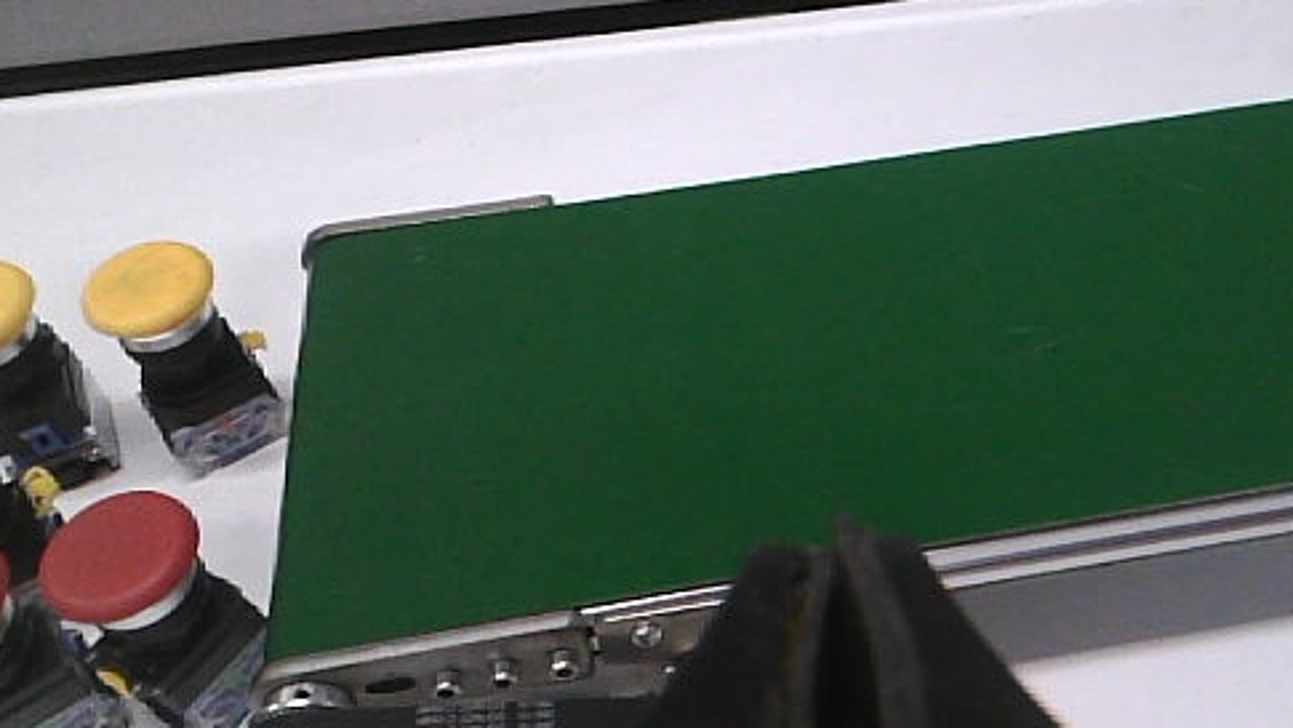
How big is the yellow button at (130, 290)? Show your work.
Physical size ≈ 3.6 cm
Edge pixels: (86, 290), (209, 290)
Apparent size = 209 - 86 = 123 px
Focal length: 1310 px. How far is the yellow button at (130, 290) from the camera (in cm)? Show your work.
Depth = focal length · physical size / apparent size = 1310 · 3.6 / 123 = 38.3 cm
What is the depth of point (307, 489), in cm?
35.7
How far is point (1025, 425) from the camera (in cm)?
36.6
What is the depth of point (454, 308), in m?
0.401
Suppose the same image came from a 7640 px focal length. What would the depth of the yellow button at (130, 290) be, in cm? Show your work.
Depth = focal length · physical size / apparent size = 7640 · 3.6 / 123 = 223.6 cm
